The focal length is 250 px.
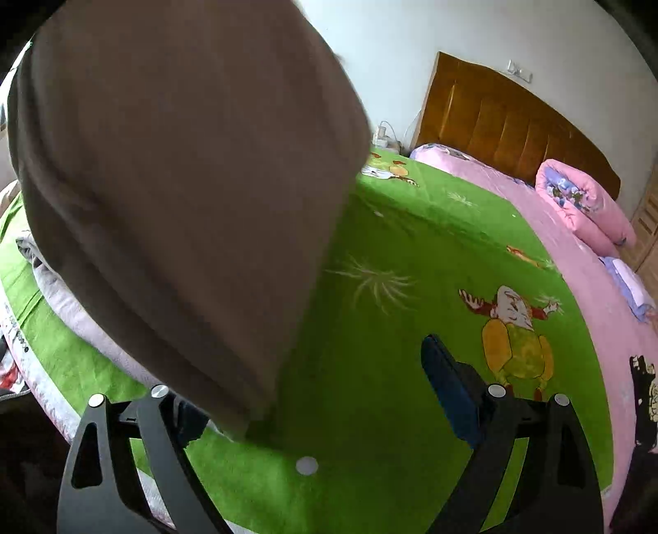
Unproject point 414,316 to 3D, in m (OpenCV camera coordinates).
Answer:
(0.056, 0.030, 0.157)

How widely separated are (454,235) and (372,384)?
197mm

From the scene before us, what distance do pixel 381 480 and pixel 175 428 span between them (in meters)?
0.09

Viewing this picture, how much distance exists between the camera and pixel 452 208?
30.6cm

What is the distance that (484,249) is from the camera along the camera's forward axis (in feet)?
0.80

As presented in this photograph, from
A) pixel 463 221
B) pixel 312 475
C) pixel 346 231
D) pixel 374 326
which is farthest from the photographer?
pixel 463 221

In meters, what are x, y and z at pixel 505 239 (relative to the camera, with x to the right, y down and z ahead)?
(0.238, -0.041, 0.280)

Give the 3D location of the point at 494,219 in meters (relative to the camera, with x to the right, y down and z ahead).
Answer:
(0.251, -0.078, 0.323)

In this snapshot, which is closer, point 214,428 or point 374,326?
point 214,428

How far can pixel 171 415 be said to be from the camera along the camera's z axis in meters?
0.06

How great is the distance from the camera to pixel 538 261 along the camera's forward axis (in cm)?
26.3

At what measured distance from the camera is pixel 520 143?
3.337ft

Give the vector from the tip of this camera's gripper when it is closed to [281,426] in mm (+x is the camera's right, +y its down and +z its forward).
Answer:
(-23, 34, -32)

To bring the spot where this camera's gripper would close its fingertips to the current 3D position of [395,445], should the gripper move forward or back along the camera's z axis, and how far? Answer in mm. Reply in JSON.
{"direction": "back", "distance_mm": 35}

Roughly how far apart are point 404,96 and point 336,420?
160.0 centimetres

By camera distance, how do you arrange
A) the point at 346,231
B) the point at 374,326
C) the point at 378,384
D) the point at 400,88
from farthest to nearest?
1. the point at 400,88
2. the point at 346,231
3. the point at 374,326
4. the point at 378,384

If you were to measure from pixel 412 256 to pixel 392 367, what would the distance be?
107mm

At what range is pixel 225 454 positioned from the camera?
0.266 ft

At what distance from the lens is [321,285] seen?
16.5 centimetres

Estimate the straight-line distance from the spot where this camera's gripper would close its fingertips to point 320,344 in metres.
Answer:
0.008

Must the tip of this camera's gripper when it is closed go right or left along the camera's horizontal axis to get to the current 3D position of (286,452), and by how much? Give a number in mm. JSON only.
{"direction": "left", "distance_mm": 20}

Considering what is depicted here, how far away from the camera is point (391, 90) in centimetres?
118.2

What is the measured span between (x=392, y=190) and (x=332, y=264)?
0.17 m

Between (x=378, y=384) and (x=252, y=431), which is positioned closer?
(x=252, y=431)

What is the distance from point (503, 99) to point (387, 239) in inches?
58.76

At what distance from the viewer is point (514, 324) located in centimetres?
16.3
